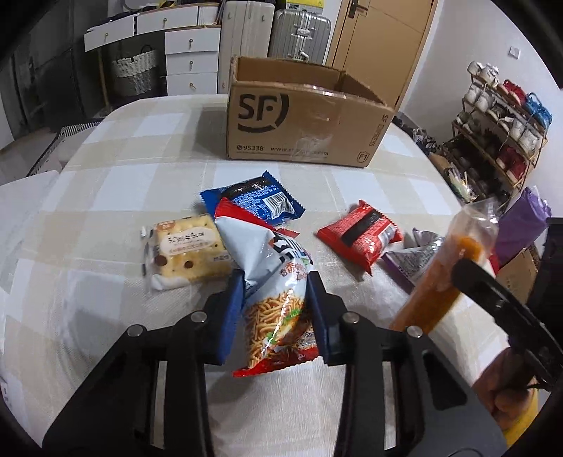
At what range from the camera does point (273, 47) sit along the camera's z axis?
1154 millimetres

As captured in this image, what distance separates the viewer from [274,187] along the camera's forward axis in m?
0.248

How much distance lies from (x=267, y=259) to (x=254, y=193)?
12.5 cm

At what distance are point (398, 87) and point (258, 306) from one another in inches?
113.56

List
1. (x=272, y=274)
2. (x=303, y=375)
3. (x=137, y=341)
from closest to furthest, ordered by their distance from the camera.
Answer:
(x=137, y=341) → (x=272, y=274) → (x=303, y=375)

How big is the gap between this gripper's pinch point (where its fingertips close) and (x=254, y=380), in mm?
98

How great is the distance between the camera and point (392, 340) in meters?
0.068

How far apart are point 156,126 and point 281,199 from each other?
1.028 ft

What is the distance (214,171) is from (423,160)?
45.4cm

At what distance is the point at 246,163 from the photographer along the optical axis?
0.317 metres

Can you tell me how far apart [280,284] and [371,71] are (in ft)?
8.533

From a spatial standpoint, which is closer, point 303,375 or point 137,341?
point 137,341

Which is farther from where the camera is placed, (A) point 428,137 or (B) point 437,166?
(A) point 428,137

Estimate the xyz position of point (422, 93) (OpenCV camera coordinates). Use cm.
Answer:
(175.0, -156.4, 187.8)

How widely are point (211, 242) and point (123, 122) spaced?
15.59 inches

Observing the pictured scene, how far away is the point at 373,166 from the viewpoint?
0.356m

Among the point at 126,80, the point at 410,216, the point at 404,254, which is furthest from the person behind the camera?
the point at 126,80

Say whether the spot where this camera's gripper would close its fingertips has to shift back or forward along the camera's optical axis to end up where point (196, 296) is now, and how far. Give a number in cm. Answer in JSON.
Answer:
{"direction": "forward", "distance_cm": 5.3}

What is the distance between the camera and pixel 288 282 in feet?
0.364

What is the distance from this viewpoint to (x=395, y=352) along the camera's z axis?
0.065m

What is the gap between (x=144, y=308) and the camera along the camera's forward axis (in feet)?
0.555

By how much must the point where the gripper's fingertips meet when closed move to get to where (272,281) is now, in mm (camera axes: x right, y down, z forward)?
(-2, -4, -16)

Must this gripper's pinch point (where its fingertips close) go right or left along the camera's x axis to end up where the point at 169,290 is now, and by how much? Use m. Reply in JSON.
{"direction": "left", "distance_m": 0.103}

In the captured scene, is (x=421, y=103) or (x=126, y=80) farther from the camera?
(x=421, y=103)

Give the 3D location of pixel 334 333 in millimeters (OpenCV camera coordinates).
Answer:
(22, 43, 76)

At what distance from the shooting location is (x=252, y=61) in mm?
323

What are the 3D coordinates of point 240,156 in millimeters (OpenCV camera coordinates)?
(-55, -98, 311)
